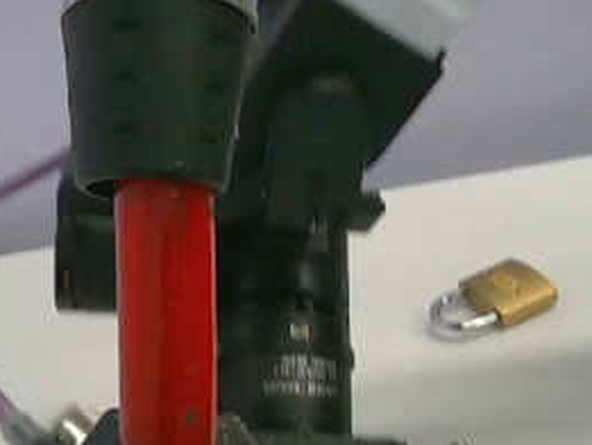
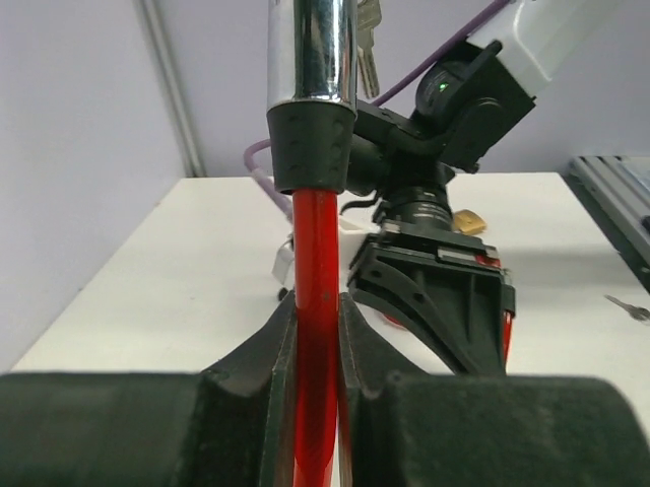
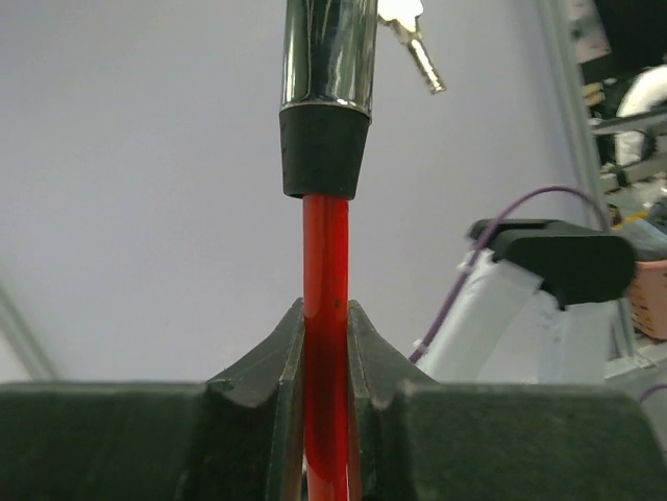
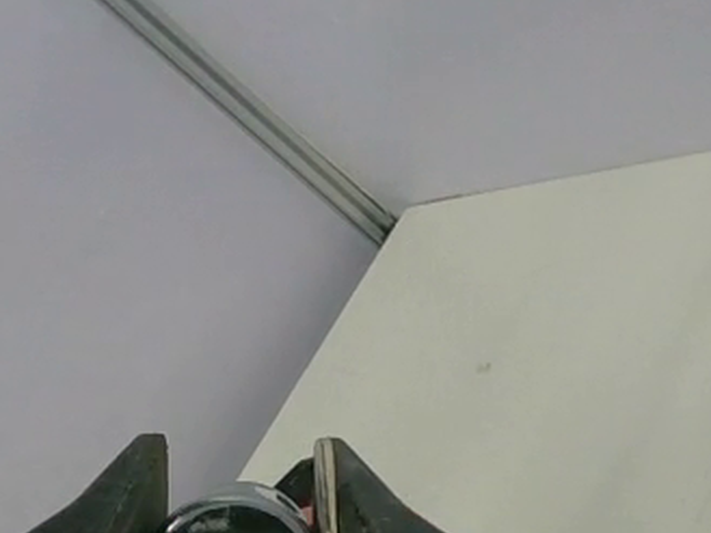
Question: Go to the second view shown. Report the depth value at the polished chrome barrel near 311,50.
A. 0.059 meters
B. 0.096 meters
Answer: B.

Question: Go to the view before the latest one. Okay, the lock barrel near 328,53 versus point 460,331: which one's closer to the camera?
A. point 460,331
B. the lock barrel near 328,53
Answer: B.

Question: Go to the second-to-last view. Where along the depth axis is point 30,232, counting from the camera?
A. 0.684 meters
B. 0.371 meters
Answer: A.

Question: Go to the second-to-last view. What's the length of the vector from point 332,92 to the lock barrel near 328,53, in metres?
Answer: 0.009 meters

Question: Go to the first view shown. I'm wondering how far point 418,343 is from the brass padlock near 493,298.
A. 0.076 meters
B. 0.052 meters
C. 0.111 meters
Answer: B.

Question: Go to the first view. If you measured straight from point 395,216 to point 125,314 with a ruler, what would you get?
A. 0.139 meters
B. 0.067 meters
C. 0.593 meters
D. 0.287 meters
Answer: C.

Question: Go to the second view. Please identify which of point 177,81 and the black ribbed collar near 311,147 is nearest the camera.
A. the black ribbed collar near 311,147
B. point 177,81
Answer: A.

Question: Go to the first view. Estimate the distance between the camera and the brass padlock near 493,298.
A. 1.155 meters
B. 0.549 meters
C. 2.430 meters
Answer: B.

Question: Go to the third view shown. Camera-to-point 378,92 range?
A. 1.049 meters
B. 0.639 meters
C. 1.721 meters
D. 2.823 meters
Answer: B.

